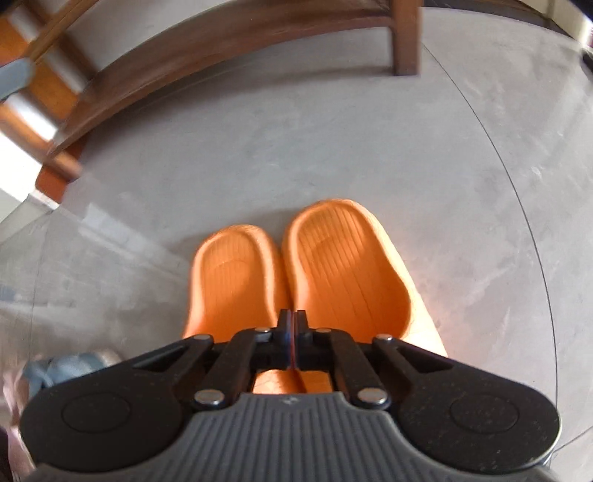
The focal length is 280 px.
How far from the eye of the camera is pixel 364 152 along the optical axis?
0.923 ft

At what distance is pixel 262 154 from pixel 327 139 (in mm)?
79

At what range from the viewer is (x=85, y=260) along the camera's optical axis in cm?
34.0

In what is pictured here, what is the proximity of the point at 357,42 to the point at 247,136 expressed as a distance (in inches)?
10.61

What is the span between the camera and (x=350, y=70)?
338mm

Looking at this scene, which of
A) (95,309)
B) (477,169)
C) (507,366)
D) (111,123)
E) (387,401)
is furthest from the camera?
(111,123)

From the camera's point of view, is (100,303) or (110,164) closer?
(100,303)

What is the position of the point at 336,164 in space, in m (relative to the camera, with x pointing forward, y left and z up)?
(0.284, -0.045, 0.092)

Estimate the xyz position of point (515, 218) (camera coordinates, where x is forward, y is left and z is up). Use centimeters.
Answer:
(21.6, -22.6, 3.2)

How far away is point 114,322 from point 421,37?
2.143ft

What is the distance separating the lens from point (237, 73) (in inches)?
15.76

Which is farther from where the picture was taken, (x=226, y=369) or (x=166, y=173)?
(x=166, y=173)

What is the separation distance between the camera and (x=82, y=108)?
365 millimetres

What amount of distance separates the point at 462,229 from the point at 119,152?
1.781 feet

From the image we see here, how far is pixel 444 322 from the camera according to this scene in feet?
0.673

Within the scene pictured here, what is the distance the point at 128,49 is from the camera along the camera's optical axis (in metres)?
0.441

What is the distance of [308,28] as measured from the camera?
0.253m

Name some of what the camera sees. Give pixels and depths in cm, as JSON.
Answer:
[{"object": "grey floor", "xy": [333, 148], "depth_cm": 29.3}, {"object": "wooden shoe rack", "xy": [222, 37], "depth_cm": 28.9}]
